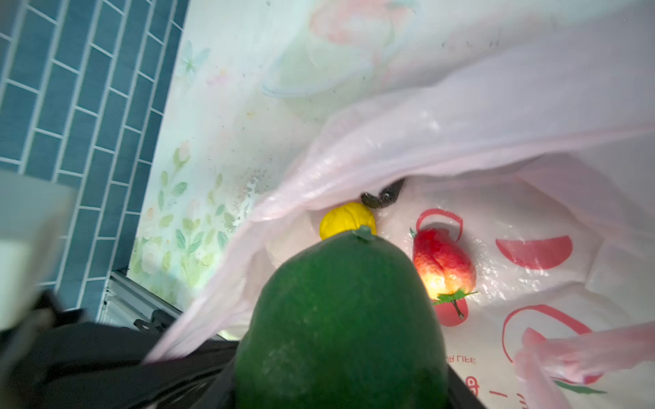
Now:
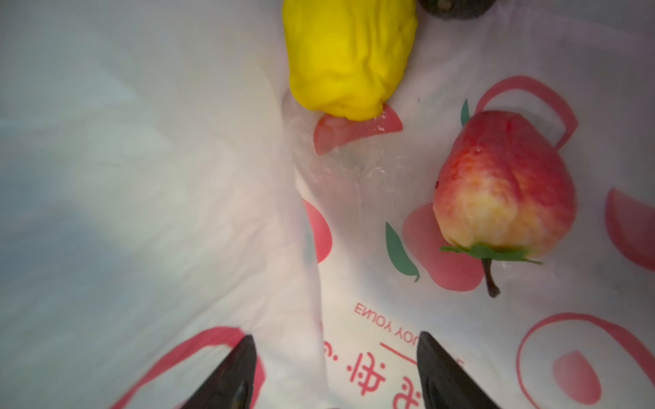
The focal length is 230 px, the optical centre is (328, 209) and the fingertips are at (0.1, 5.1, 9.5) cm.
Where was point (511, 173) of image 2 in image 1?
[434, 260]
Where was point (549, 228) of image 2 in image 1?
[461, 276]
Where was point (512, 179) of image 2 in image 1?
[436, 262]
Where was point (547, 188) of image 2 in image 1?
[450, 261]
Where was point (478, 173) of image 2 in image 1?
[423, 265]
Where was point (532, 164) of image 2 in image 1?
[441, 252]
